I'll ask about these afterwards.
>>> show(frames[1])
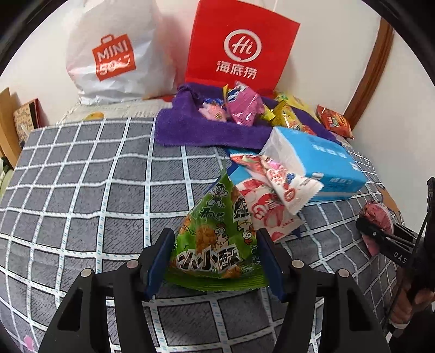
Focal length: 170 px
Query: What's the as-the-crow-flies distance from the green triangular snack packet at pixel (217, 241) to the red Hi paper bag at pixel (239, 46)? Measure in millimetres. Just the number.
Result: 386
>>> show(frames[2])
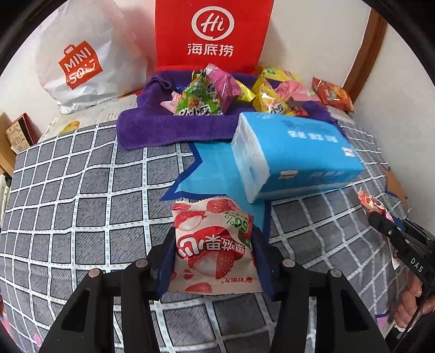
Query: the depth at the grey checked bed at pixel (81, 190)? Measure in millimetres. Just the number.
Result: 148
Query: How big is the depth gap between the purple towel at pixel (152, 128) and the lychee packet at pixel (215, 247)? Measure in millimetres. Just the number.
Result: 89
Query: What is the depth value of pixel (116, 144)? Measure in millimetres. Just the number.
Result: 187
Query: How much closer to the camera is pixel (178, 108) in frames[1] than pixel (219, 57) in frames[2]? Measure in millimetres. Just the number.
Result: 61
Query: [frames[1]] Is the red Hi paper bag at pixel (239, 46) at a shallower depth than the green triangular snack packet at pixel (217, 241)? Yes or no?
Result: no
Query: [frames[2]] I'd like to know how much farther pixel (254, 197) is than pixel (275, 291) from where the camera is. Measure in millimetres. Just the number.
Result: 97
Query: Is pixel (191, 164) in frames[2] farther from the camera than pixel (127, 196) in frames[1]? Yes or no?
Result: yes
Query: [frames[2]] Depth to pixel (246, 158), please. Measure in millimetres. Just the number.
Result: 163
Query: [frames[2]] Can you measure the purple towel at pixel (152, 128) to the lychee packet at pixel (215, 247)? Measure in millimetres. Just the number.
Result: 155
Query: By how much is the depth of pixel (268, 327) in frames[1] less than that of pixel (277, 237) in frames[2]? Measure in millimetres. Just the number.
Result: 60
